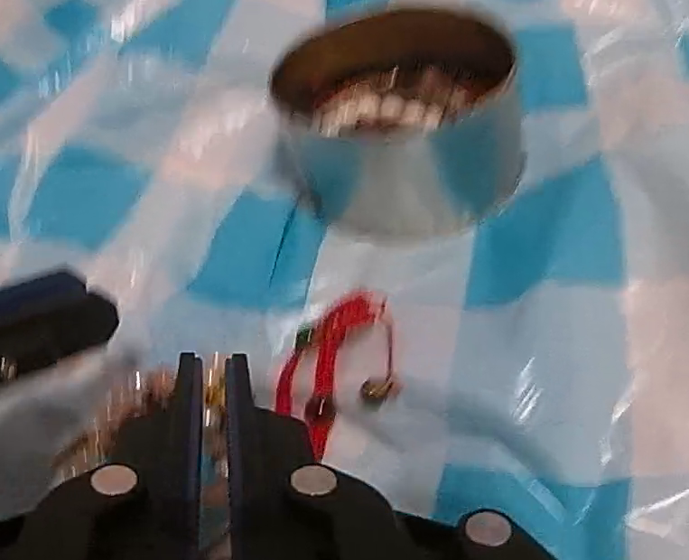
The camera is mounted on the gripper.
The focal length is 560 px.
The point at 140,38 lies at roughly 10.1 in from the camera.
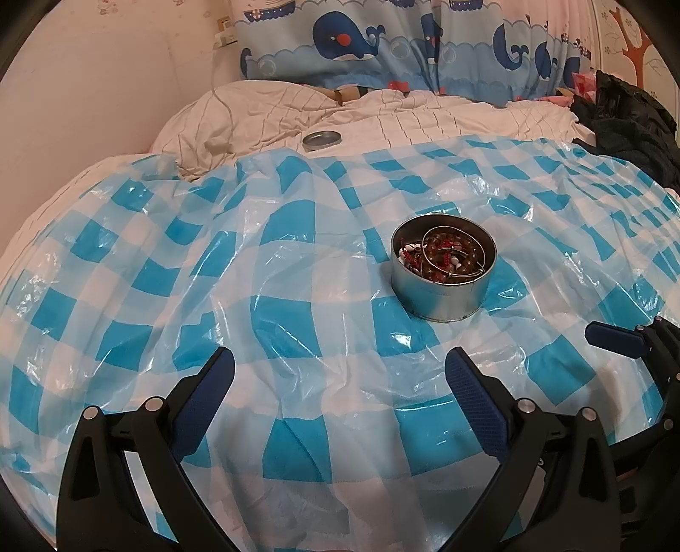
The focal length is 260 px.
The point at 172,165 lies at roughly 16.3 in from the camera.
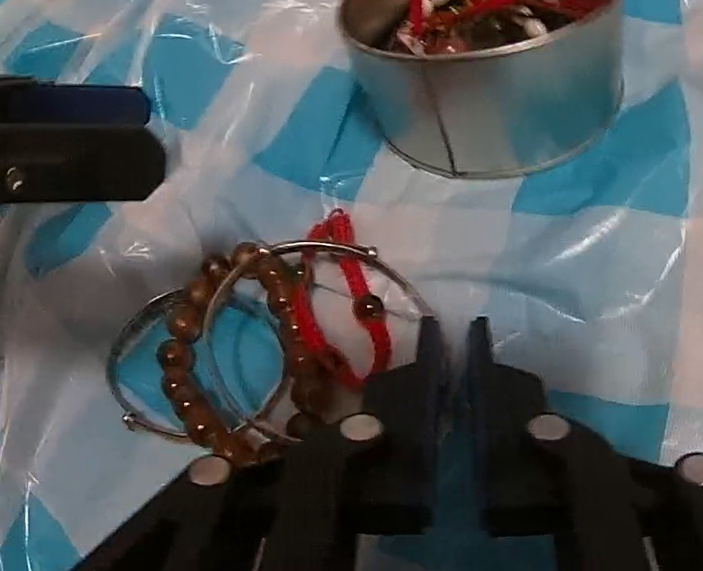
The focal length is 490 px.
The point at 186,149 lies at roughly 8.0 in from the camera.
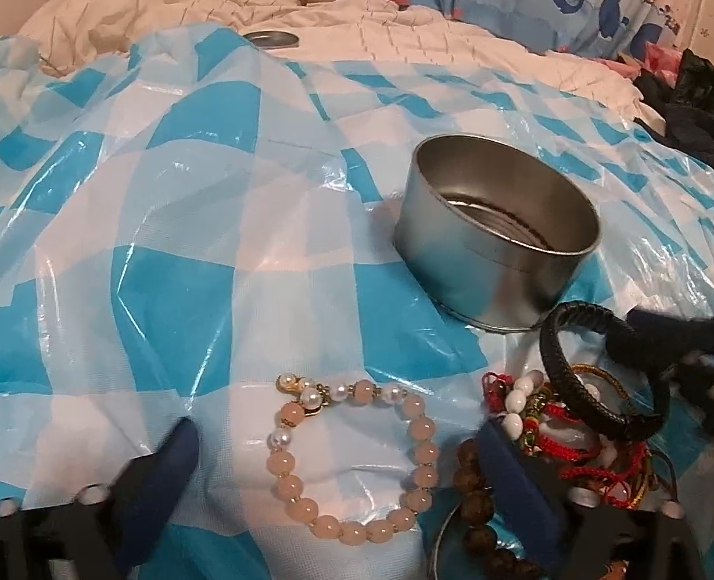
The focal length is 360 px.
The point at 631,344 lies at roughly 5.2 in from the camera.
